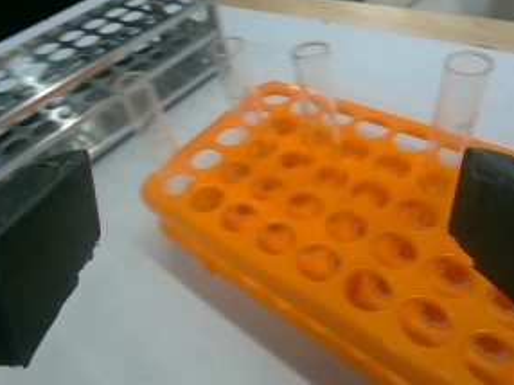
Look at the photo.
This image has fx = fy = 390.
### how far apart the orange rack at <324, 236> and the test tube at <135, 89>
(in cm) Digits only.
10.3

### Length of the test tube at <135, 89>, in cm? Digits only.
4.5

### For a two-finger grasp, how wide is the test tube at <135, 89>, in cm? Digits only.
1.5

